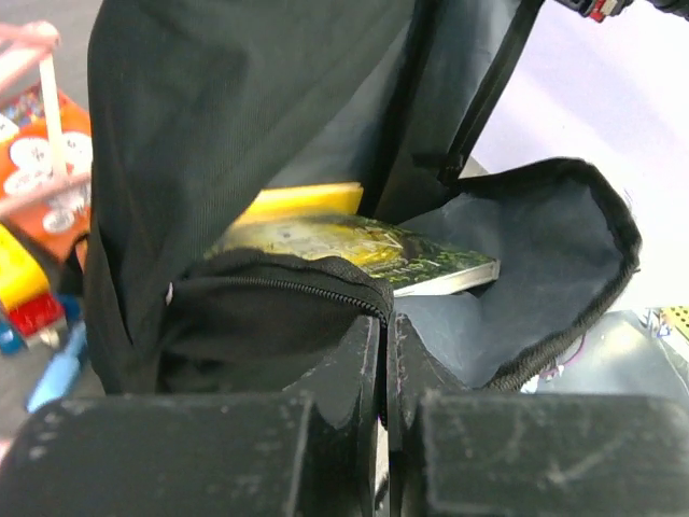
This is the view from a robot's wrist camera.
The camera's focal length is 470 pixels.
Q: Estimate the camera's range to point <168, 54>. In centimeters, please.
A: 21.2 centimeters
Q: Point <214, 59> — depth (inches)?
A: 8.3 inches
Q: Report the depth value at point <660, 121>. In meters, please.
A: 0.664 meters
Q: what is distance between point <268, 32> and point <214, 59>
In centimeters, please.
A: 2.8 centimeters
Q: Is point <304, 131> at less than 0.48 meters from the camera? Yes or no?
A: yes
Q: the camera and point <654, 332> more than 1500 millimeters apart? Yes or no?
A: no
